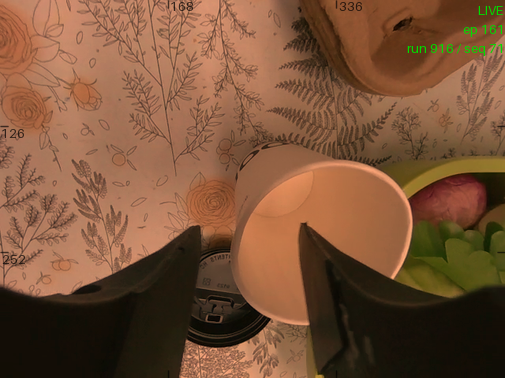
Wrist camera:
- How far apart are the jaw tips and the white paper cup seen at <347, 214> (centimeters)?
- about 7.4 centimetres
